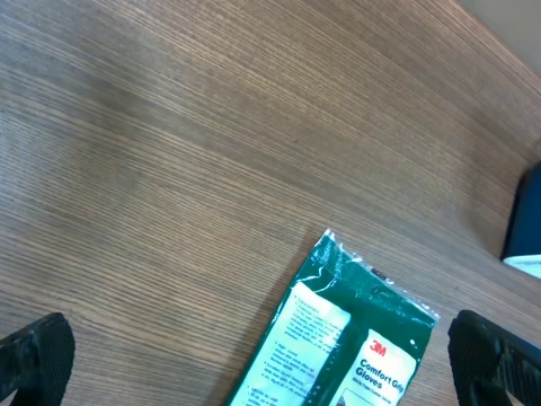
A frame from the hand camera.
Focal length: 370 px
How far from the camera would you say pixel (336, 156) is? I need it in inches. Format: JSON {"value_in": 12}
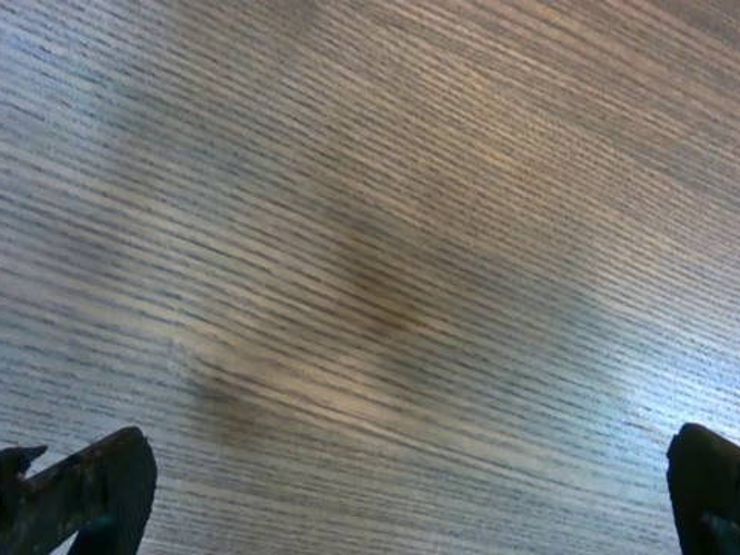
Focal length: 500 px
How far from the camera would you say pixel (737, 136) is? I need it in inches. Format: JSON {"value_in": 6}
